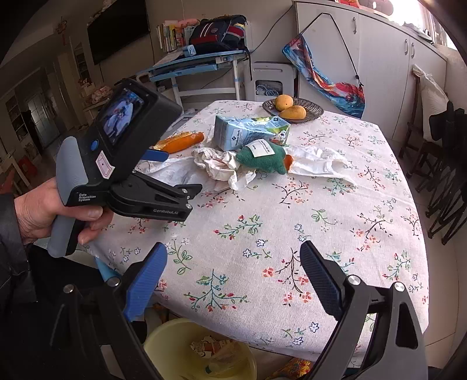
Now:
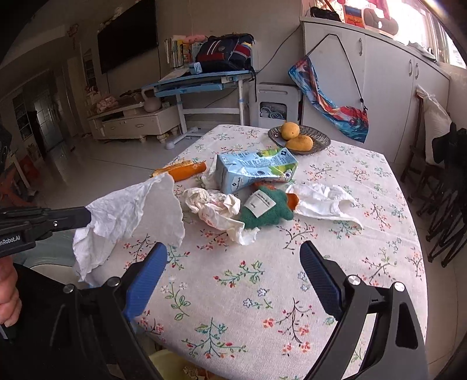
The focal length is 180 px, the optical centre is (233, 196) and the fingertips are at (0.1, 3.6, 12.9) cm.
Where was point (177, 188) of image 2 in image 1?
[177, 157]
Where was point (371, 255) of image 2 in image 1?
[366, 212]
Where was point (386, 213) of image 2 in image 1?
[379, 176]
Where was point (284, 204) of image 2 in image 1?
[280, 157]
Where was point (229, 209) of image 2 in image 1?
[228, 165]
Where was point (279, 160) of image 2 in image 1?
[273, 124]
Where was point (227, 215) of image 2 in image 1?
[227, 168]
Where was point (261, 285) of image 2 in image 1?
[260, 236]
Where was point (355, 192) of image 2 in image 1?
[349, 156]
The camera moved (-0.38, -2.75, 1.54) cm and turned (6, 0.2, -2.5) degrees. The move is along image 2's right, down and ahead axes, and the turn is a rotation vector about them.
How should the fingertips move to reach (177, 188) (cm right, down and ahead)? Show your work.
In image 1: (177, 157)
Lens distortion: too large to triangulate
Estimated depth: about 29.6 cm
Right of the camera: about -9.5 cm
Down from the camera: about -1.4 cm
From the fingertips = (right, down, depth) - fingertips = (-9.5, -1.4, 29.6) - (0.1, 3.6, 12.9) = (-9.6, -5.0, 16.7) cm
Would closing now pinch that exact spot? no
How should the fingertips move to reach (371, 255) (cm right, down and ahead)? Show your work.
In image 1: (366, 212)
Lens distortion: too large to triangulate
Estimated depth: about 16.7 cm
Right of the camera: about 17.2 cm
Down from the camera: about 7.4 cm
From the fingertips = (right, down, depth) - fingertips = (17.2, 7.4, 16.7) - (0.1, 3.6, 12.9) = (17.1, 3.8, 3.8) cm
Would closing now pinch that exact spot? no
